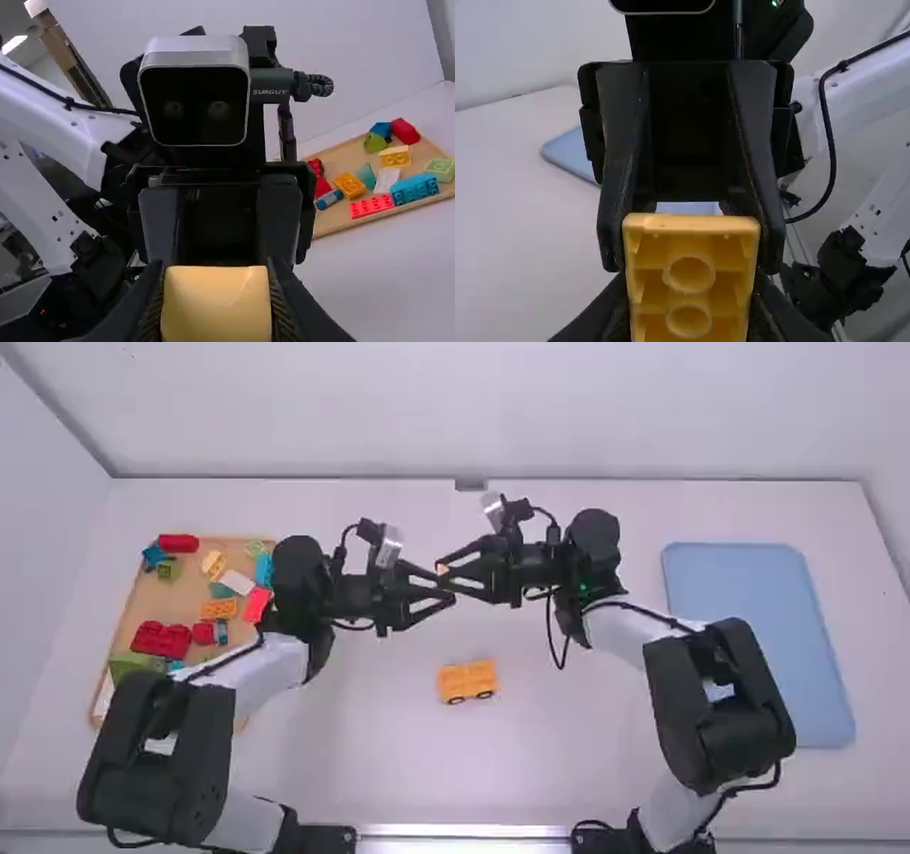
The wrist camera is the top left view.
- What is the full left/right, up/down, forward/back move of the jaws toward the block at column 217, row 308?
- Using the gripper's own axes, the move from the fingertips to the block at column 217, row 308 is 0.1 cm to the left, 0.0 cm down and 1.2 cm back.
